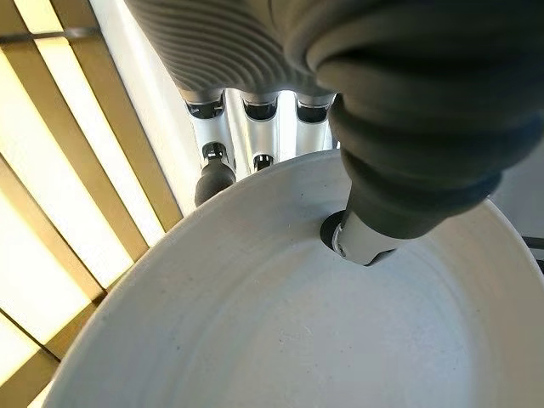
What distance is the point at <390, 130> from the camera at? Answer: 6.2 centimeters
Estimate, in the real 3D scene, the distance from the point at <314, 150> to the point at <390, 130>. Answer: 10.1 centimeters
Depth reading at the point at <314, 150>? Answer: 16.0 centimeters
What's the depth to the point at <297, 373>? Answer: 11.8 centimeters
